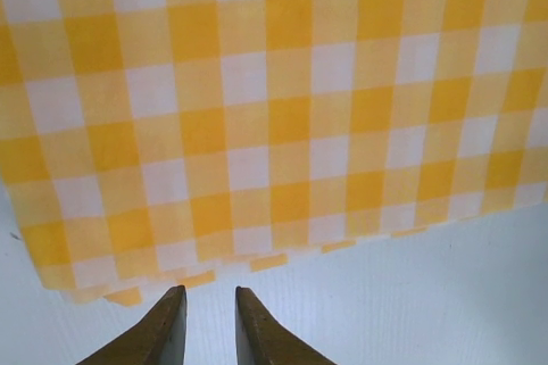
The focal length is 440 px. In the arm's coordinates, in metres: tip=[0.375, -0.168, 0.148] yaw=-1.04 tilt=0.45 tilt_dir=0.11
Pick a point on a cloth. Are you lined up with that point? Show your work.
Cloth: at (197, 121)
Where the gripper would land: (163, 181)
Error right in the image ≈ 0.020 m
Error up in the image ≈ 0.034 m
Image right, in the arm's axes = (cos(yaw), sin(yaw)) = (cos(-1.04), sin(-1.04)) = (0.506, -0.862)
Image up, in the arm's axes = (-sin(yaw), cos(yaw)) = (0.862, 0.506)
Move = error right · image right + error up · image up = 0.020 · (0.506, -0.862) + 0.034 · (0.862, 0.506) = (0.039, 0.000) m
Target = tip + move = (0.375, -0.168) + (0.039, 0.000) = (0.414, -0.168) m
Distance to move = √(0.039² + 0.000²) = 0.039 m
Lined up (within 0.02 m)? 0.039 ≥ 0.02, so no
